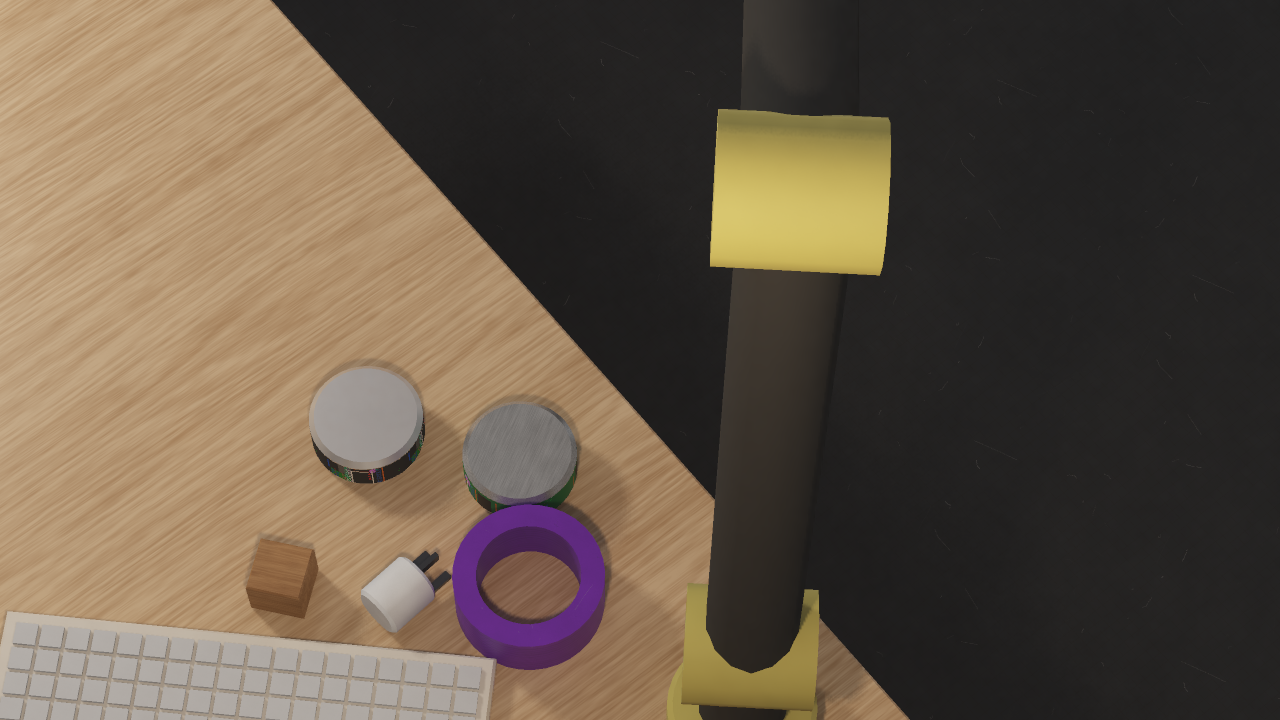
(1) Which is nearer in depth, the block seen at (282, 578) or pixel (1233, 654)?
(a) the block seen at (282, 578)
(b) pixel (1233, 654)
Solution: a
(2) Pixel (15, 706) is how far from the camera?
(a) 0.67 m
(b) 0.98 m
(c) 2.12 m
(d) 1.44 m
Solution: c
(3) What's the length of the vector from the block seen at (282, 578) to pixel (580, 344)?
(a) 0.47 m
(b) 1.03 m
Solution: b
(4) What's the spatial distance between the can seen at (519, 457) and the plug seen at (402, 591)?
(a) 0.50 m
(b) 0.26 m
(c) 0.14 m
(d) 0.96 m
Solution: c
